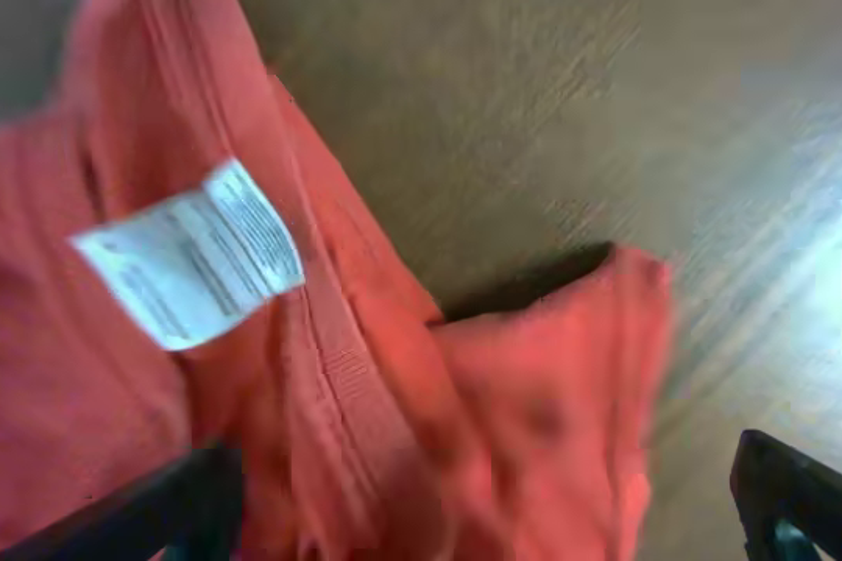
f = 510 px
Suppose the image is mirrored across its vertical midline. Is the white label @ 198,257 then left or right of centre?
Right
If this photo were rotated a quarter turn clockwise, which part would the white label @ 198,257 end up in, bottom or top?
Top
